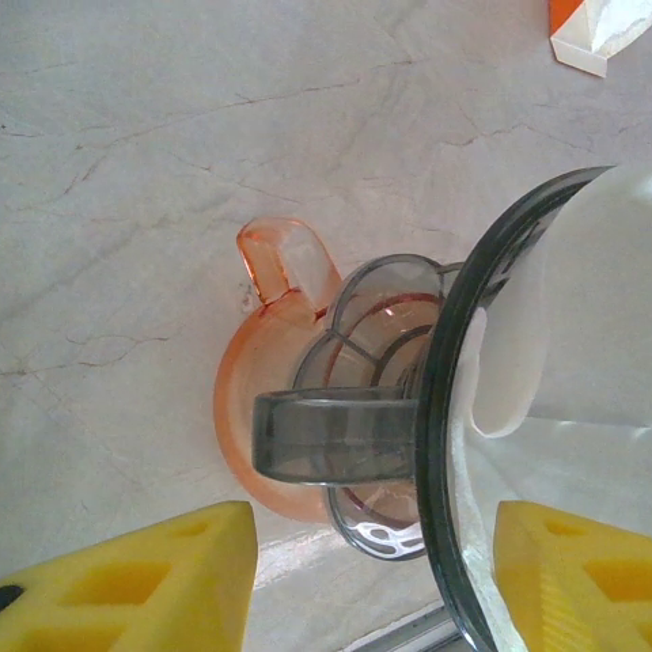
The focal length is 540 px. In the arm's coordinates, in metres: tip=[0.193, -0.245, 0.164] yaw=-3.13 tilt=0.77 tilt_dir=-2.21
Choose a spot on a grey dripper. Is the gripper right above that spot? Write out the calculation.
Grey dripper: pixel (440, 409)
Spot straight below the gripper: (193, 455)
Error right in the image: about 0.008 m
Error up in the image: about 0.020 m
Image right, in the arm's axes = (cos(yaw), sin(yaw)) = (cos(-3.13), sin(-3.13)) = (-1.000, -0.012)
Image up, in the arm's axes = (-sin(yaw), cos(yaw)) = (0.012, -1.000)
Move = error right * image right + error up * image up = 0.008 * (-1.000, -0.012) + 0.020 * (0.012, -1.000) = (-0.008, -0.020) m
New position = tip + move = (0.193, -0.245) + (-0.008, -0.020) = (0.185, -0.265) m
Length of the move = sqrt((-0.008)^2 + (-0.020)^2) = 0.022 m
Lined up (within 0.02 m)? 0.022 >= 0.02, so no
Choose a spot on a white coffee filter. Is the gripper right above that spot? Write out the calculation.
White coffee filter: pixel (651, 313)
Spot straight below the gripper: (193, 455)
Error right in the image: about 0.070 m
Error up in the image: about 0.041 m
Image right, in the arm's axes = (cos(yaw), sin(yaw)) = (cos(-3.13), sin(-3.13)) = (-1.000, -0.012)
Image up, in the arm's axes = (-sin(yaw), cos(yaw)) = (0.012, -1.000)
Move = error right * image right + error up * image up = 0.070 * (-1.000, -0.012) + 0.041 * (0.012, -1.000) = (-0.070, -0.042) m
New position = tip + move = (0.193, -0.245) + (-0.070, -0.042) = (0.123, -0.287) m
Length of the move = sqrt((-0.070)^2 + (-0.042)^2) = 0.082 m
Lined up (within 0.02 m)? 0.082 >= 0.02, so no
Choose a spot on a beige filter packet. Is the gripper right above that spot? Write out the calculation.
Beige filter packet: pixel (596, 27)
Spot straight below the gripper: (193, 455)
Error right in the image: about 0.232 m
Error up in the image: about 0.254 m
Image right, in the arm's axes = (cos(yaw), sin(yaw)) = (cos(-3.13), sin(-3.13)) = (-1.000, -0.012)
Image up, in the arm's axes = (-sin(yaw), cos(yaw)) = (0.012, -1.000)
Move = error right * image right + error up * image up = 0.232 * (-1.000, -0.012) + 0.254 * (0.012, -1.000) = (-0.229, -0.257) m
New position = tip + move = (0.193, -0.245) + (-0.229, -0.257) = (-0.036, -0.502) m
Length of the move = sqrt((-0.229)^2 + (-0.257)^2) = 0.344 m
Lined up (within 0.02 m)? 0.344 >= 0.02, so no
